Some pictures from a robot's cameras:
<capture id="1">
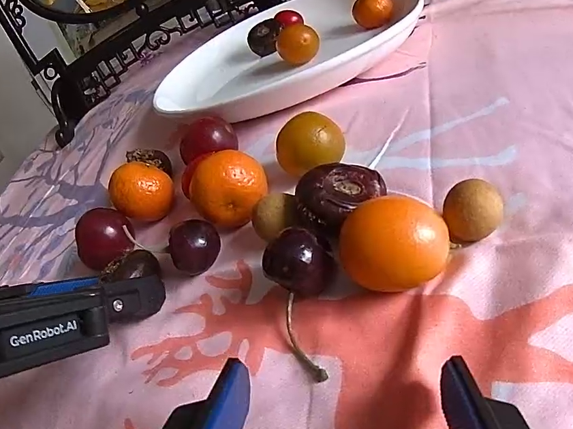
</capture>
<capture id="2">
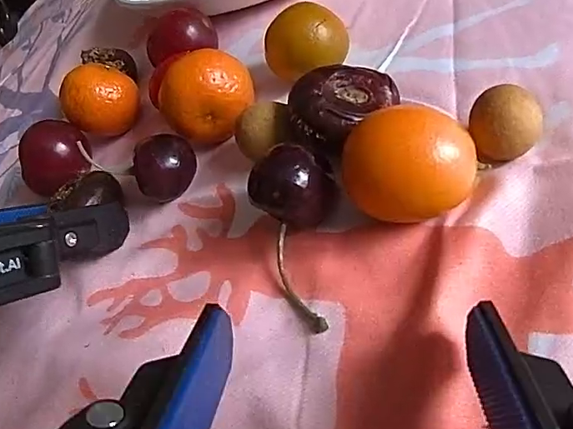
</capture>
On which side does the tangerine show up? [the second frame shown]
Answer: right
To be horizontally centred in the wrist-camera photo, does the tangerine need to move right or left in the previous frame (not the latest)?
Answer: left
